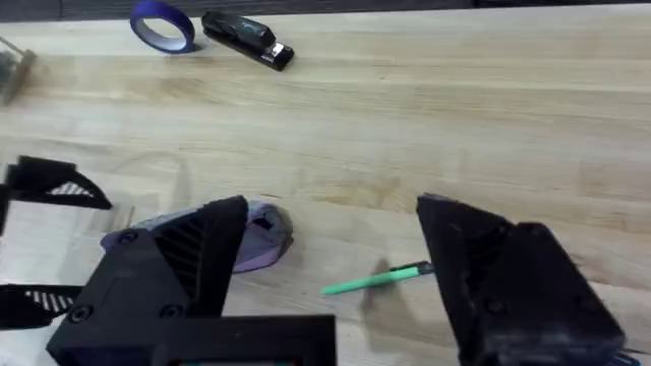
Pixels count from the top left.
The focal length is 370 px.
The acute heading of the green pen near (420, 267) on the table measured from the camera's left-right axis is 10 degrees.
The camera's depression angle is 64 degrees.
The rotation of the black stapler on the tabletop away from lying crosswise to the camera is 33 degrees.
